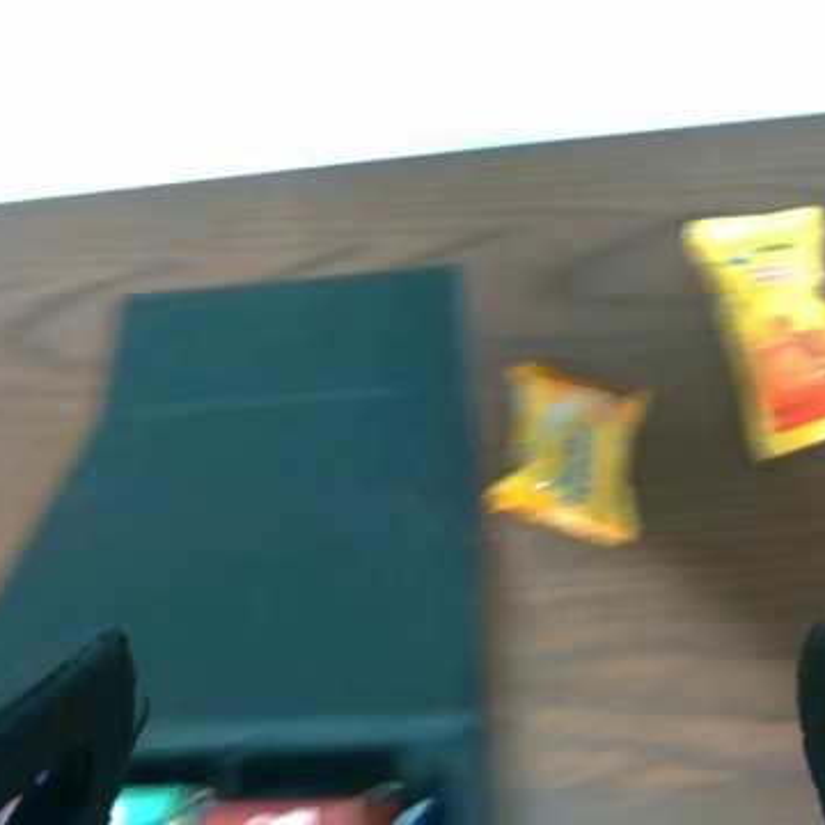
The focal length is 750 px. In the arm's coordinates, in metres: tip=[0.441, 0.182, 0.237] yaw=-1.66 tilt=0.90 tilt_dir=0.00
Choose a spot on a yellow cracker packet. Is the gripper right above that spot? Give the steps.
Yellow cracker packet: at (567, 489)
Going straight down, the gripper lands at: (523, 755)
Gap right in the image ~ 0.024 m
Gap up in the image ~ 0.111 m
Image right, in the arm's axes = (cos(yaw), sin(yaw)) = (cos(-1.66), sin(-1.66)) = (-0.089, -0.996)
Image up, in the arm's axes = (-sin(yaw), cos(yaw)) = (0.996, -0.089)
Move = gap right * image right + gap up * image up = 0.024 * (-0.089, -0.996) + 0.111 * (0.996, -0.089) = (0.108, -0.034) m
Target = tip + move = (0.441, 0.182) + (0.108, -0.034) = (0.549, 0.148) m
Distance to move = sqrt(0.108**2 + (-0.034)**2) = 0.113 m
Lined up (within 0.02 m)? 0.113 >= 0.02, so no
